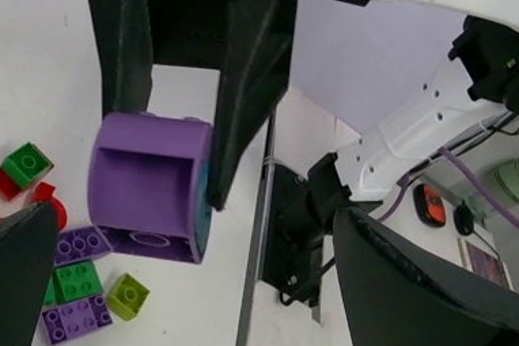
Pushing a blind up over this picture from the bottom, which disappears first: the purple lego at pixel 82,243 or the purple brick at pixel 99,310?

The purple brick.

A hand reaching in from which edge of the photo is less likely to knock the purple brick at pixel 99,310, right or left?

Right.

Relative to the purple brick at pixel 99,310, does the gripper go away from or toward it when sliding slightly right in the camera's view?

Away from.

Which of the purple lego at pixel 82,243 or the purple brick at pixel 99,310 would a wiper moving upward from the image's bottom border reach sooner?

The purple brick.

